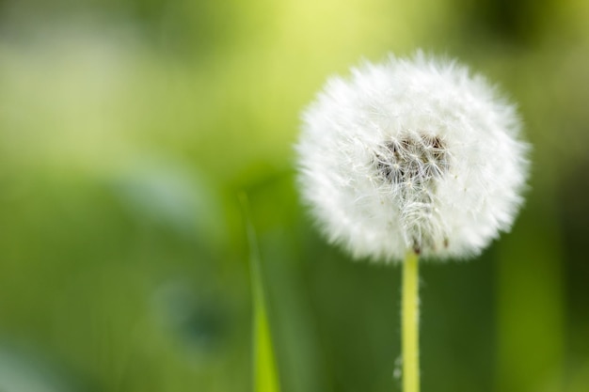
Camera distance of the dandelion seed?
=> I'd say 20.1 centimetres.
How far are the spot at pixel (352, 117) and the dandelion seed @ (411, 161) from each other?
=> Close to 1.9 centimetres.
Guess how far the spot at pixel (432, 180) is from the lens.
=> 20.2 centimetres.
